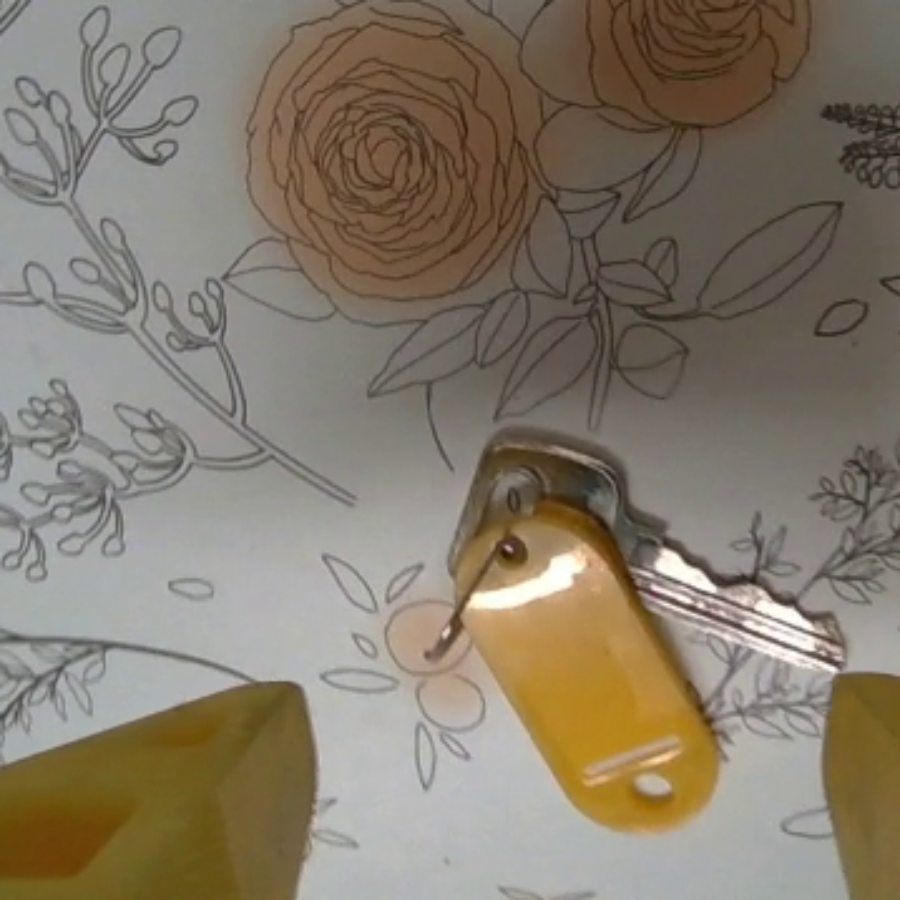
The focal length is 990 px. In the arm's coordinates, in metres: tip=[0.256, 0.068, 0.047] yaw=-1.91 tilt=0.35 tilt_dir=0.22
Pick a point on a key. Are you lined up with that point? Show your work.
Key: at (592, 685)
Going straight down, the gripper lands at: (614, 589)
Error right in the picture ≈ -0.003 m
Error up in the picture ≈ -0.014 m
Picture right, in the arm's axes = (cos(yaw), sin(yaw)) = (cos(-1.91), sin(-1.91)) = (-0.333, -0.943)
Picture up, in the arm's axes = (-sin(yaw), cos(yaw)) = (0.943, -0.333)
Move = error right × picture right + error up × picture up = -0.003 × (-0.333, -0.943) + (-0.014) × (0.943, -0.333) = (-0.012, 0.007) m
Goal = tip + move = (0.256, 0.068) + (-0.012, 0.007) = (0.244, 0.075) m
Length of the move = √((-0.012)² + 0.007²) = 0.014 m
Lined up (within 0.02 m)? 0.014 < 0.02, so yes
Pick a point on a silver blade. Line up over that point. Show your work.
Silver blade: at (747, 619)
Going straight down, the gripper lands at: (614, 589)
Error right in the picture ≈ 0.017 m
Error up in the picture ≈ -0.004 m
Picture right, in the arm's axes = (cos(yaw), sin(yaw)) = (cos(-1.91), sin(-1.91)) = (-0.333, -0.943)
Picture up, in the arm's axes = (-sin(yaw), cos(yaw)) = (0.943, -0.333)
Move = error right × picture right + error up × picture up = 0.017 × (-0.333, -0.943) + (-0.004) × (0.943, -0.333) = (-0.009, -0.015) m
Goal = tip + move = (0.256, 0.068) + (-0.009, -0.015) = (0.247, 0.053) m
Length of the move = √((-0.009)² + (-0.015)²) = 0.017 m
Lined up before the move (within 0.02 m)? 0.017 < 0.02, so yes
